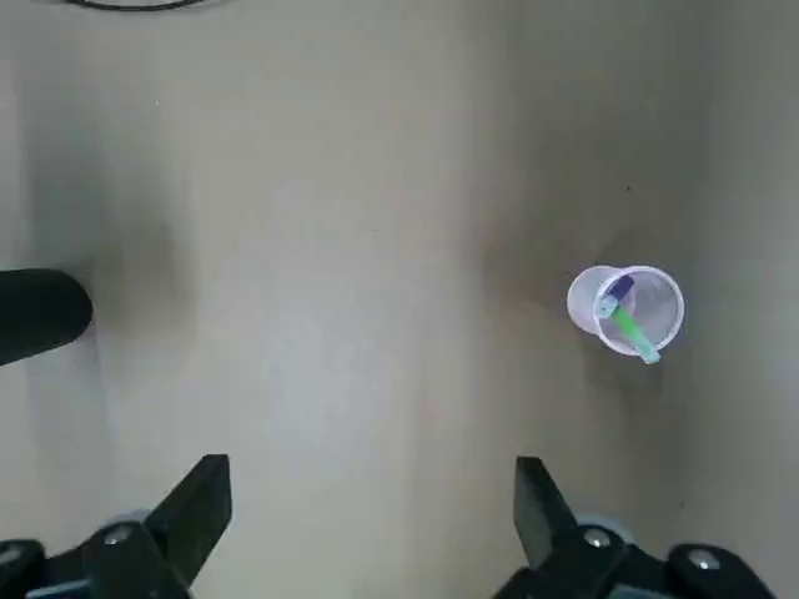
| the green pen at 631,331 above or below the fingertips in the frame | above |
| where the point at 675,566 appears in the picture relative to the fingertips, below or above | below |
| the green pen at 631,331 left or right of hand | right |
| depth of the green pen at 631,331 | 48.6 cm |
